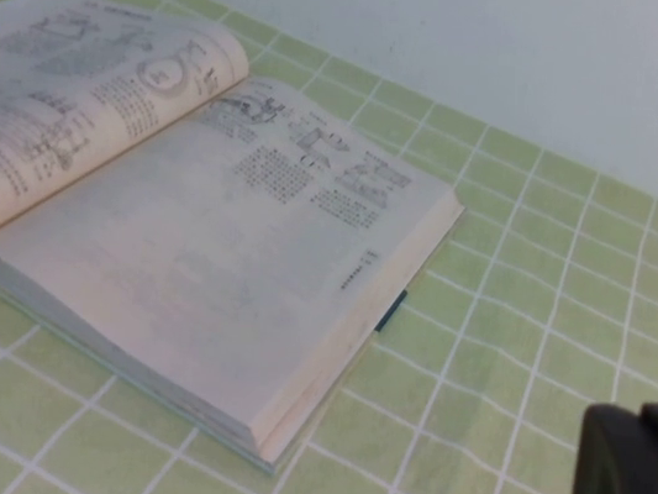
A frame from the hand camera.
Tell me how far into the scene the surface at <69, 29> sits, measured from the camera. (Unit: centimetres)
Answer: Around 53.8 cm.
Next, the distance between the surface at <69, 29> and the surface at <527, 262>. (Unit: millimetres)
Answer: Best guess: 360 mm.
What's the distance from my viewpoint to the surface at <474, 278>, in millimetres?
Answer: Somewhere near 487 mm.
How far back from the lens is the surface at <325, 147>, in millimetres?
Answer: It's 525 mm away.
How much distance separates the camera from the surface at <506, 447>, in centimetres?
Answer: It's roughly 39.6 cm from the lens.
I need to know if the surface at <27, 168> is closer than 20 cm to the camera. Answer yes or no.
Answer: No
